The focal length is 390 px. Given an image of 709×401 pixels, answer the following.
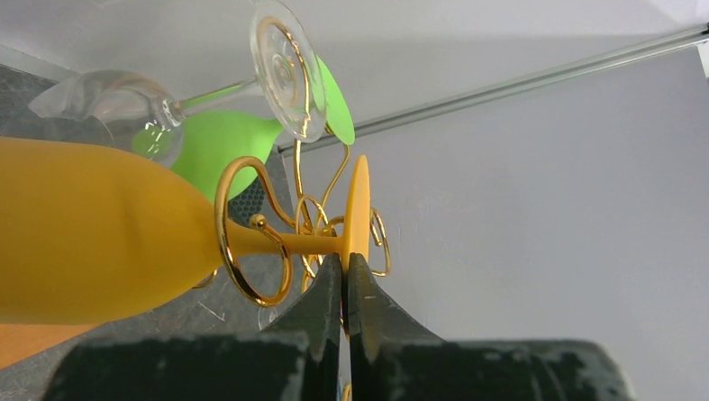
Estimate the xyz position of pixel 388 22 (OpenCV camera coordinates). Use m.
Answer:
(0.047, -0.246, 0.540)

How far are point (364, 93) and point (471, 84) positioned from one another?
0.25 m

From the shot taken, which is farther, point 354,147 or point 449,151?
point 354,147

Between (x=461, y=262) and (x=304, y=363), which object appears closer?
(x=304, y=363)

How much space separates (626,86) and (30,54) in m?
1.02

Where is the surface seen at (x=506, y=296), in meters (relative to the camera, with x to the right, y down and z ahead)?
(0.344, 0.216, 0.873)

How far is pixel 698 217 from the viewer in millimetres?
777

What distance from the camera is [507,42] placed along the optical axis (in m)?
0.68

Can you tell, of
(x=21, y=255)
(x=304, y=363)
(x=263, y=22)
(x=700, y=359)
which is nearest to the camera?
(x=304, y=363)

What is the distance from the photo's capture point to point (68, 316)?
0.12 m

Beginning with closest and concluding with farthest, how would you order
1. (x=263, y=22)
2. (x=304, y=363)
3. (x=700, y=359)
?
1. (x=304, y=363)
2. (x=263, y=22)
3. (x=700, y=359)

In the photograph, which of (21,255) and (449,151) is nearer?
(21,255)

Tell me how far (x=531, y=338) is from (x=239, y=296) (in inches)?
25.02

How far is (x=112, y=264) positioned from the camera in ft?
0.37

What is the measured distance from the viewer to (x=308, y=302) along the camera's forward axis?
92mm

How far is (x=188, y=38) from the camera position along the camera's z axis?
18.68 inches

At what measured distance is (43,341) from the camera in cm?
35.1

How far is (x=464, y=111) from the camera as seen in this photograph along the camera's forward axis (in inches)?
35.99

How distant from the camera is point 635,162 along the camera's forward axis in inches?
31.97

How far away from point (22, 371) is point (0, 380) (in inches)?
0.68

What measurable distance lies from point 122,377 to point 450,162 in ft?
3.04

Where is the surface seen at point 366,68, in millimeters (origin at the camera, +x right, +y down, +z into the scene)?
(20, -224, 663)

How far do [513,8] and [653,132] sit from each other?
1.547ft
